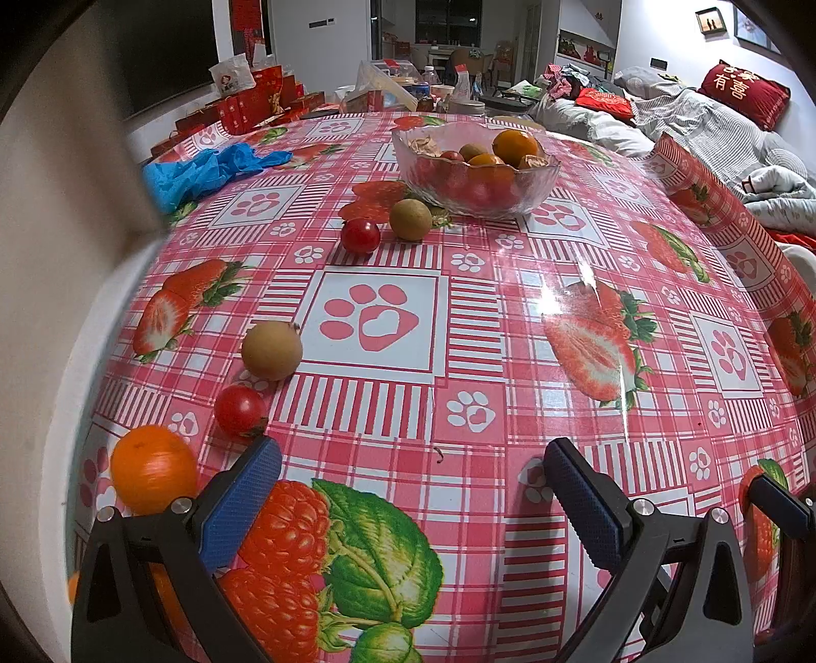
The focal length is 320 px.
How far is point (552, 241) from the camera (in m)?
0.194
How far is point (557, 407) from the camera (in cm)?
12.2
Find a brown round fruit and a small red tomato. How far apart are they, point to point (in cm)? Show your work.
Brown round fruit: pixel (412, 220), depth ~ 17.4 cm
Small red tomato: pixel (358, 235), depth ~ 16.7 cm
Gap across the image ~ 3.3 cm
Depth gap = 17.4 - 16.7 = 0.7 cm
Distance = sqrt(gap across the image**2 + depth gap**2) = sqrt(3.3**2 + 0.7**2) = 3.4 cm
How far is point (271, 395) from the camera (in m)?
0.126
